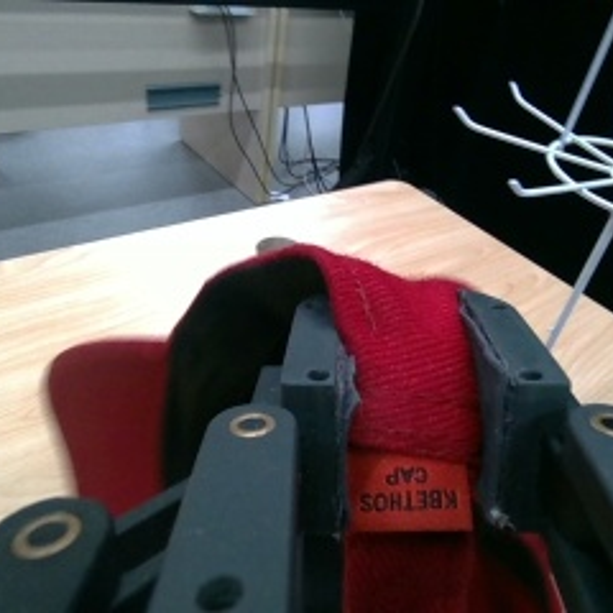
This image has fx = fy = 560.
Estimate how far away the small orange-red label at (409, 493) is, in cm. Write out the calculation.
Physical span ≈ 1.1 cm
Edges: (409, 458), (409, 532)
Span in the image = 532 − 458 = 74 px
Distance = focal length × physical span / span in the image = 560 × 1.1 / 74 = 8.3 cm
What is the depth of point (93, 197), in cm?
169.6
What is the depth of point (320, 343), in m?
0.09
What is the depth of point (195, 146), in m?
2.06
